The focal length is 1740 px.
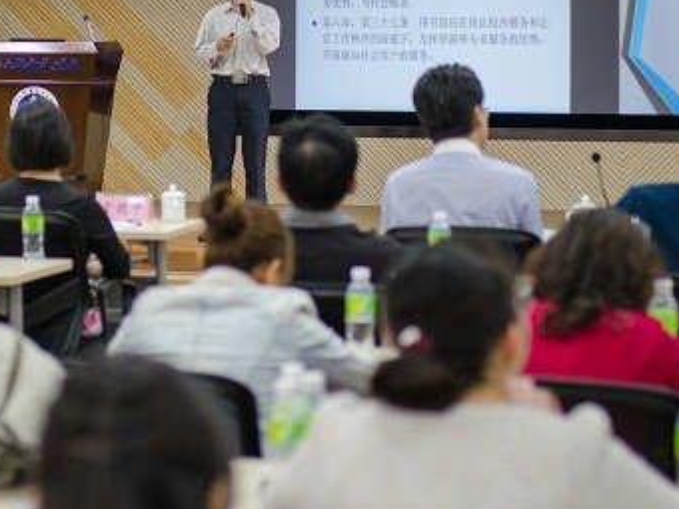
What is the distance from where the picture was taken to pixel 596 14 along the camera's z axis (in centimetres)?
1128

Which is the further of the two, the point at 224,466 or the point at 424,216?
the point at 424,216

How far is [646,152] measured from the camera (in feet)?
37.8

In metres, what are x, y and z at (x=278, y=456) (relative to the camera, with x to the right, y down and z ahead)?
(-0.10, 0.34, 2.97)

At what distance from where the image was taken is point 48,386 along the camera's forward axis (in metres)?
2.59

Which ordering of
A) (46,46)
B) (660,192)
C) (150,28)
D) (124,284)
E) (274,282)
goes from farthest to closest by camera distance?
(150,28) > (46,46) > (124,284) > (660,192) > (274,282)

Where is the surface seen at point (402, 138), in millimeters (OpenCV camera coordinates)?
(424, -783, 11819)

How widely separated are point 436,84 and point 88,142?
4.74 metres

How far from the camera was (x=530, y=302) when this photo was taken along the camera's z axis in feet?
11.5

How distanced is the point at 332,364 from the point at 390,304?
3.36ft

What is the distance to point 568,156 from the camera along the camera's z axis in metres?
11.6

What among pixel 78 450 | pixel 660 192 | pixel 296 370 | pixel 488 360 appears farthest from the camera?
pixel 660 192

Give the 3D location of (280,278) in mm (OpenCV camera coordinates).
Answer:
(-118, 48, 3508)

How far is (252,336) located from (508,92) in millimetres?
8359

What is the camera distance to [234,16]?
33.8ft

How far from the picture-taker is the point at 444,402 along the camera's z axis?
7.06 ft

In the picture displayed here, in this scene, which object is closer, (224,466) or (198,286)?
(224,466)

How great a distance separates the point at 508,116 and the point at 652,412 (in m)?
8.55

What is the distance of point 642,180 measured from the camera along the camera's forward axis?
11.7 m

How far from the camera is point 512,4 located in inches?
446

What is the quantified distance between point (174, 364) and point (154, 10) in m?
9.10

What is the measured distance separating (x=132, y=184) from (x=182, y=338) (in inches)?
357
